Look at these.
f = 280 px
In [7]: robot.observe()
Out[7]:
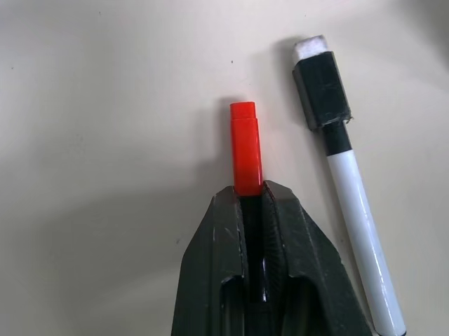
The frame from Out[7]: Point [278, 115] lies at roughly 11 centimetres from the camera.
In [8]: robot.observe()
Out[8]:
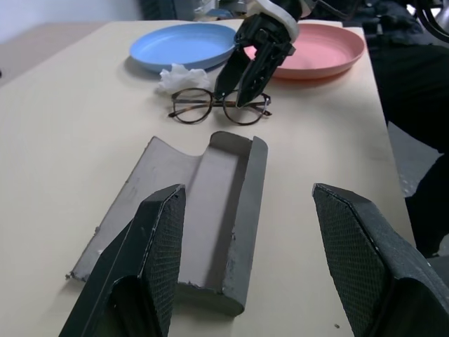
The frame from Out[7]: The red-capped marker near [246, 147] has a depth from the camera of 10 centimetres.
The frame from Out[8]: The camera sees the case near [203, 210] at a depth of 24 centimetres.
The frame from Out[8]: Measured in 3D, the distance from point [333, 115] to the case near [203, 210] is 21 centimetres.
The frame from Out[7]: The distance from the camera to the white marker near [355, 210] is 10 centimetres.
